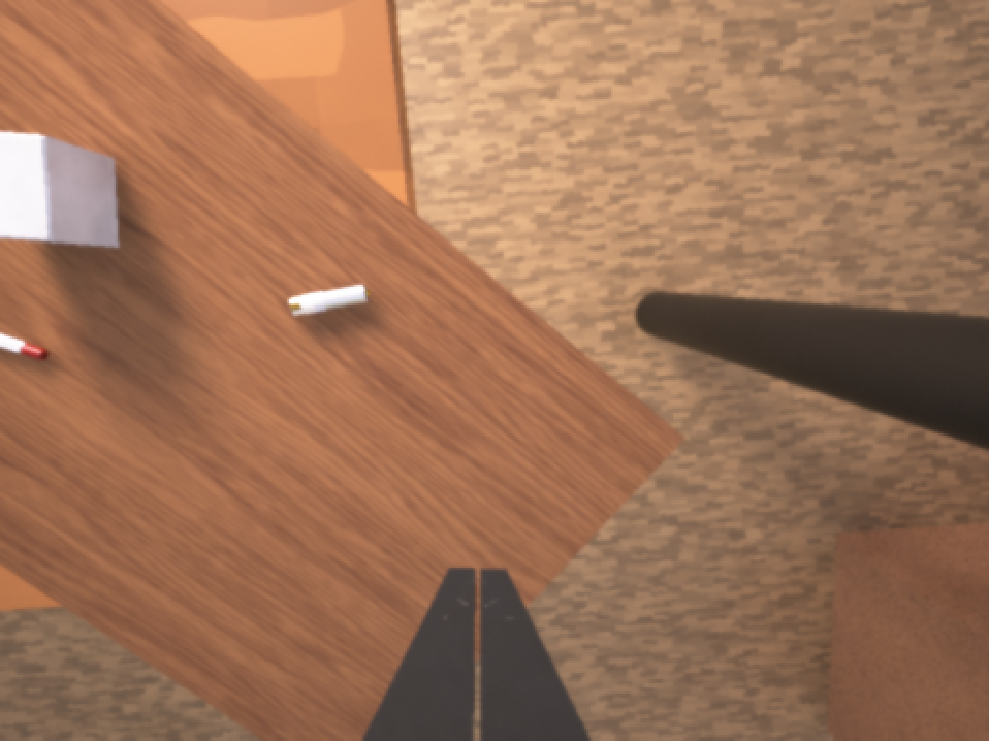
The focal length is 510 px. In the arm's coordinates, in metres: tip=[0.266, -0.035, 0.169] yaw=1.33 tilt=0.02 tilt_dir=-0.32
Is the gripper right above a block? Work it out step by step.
Block: at (29, 188)
Where the gripper would land: (479, 389)
Error right in the image ≈ -0.218 m
Error up in the image ≈ 0.109 m
Image right, in the arm's axes = (cos(yaw), sin(yaw)) = (cos(1.33), sin(1.33)) = (0.238, 0.971)
Image up, in the arm's axes = (-sin(yaw), cos(yaw)) = (-0.971, 0.238)
Move = error right × image right + error up × image up = -0.218 × (0.238, 0.971) + 0.109 × (-0.971, 0.238) = (-0.158, -0.186) m
Goal = tip + move = (0.266, -0.035) + (-0.158, -0.186) = (0.108, -0.221) m
Length of the move = √((-0.158)² + (-0.186)²) = 0.244 m
Lined up (within 0.02 m)? 0.244 ≥ 0.02, so no
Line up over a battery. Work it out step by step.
Battery: at (329, 300)
Where the gripper would land: (479, 389)
Error right in the image ≈ -0.087 m
Error up in the image ≈ 0.055 m
Image right, in the arm's axes = (cos(yaw), sin(yaw)) = (cos(1.33), sin(1.33)) = (0.238, 0.971)
Image up, in the arm's axes = (-sin(yaw), cos(yaw)) = (-0.971, 0.238)
Move = error right × image right + error up × image up = -0.087 × (0.238, 0.971) + 0.055 × (-0.971, 0.238) = (-0.074, -0.071) m
Goal = tip + move = (0.266, -0.035) + (-0.074, -0.071) = (0.192, -0.106) m
Length of the move = √((-0.074)² + (-0.071)²) = 0.103 m
Lined up before the move (within 0.02 m)? 0.103 ≥ 0.02, so no
